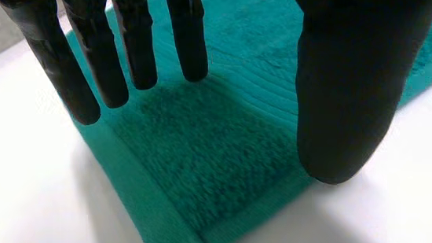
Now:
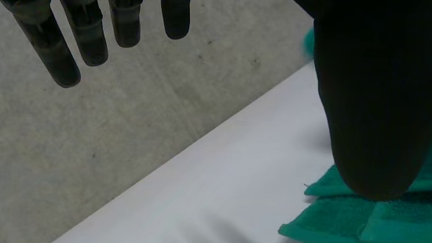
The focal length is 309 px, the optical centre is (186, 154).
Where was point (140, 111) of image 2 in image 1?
out of view
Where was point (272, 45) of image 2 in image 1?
out of view
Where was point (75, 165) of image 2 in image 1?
out of view
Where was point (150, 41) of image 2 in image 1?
out of view
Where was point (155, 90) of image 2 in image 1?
out of view
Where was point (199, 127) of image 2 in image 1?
out of view
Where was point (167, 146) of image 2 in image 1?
out of view
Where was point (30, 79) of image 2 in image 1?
out of view
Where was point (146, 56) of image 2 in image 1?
out of view
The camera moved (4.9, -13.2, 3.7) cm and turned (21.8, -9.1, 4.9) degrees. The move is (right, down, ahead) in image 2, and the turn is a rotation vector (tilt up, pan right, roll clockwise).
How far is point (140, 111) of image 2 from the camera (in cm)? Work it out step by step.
In image 1: out of view, so can't triangulate
Estimated depth: about 65.8 cm
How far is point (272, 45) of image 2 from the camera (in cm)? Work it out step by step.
In image 1: out of view, so can't triangulate
Estimated depth: about 72.8 cm
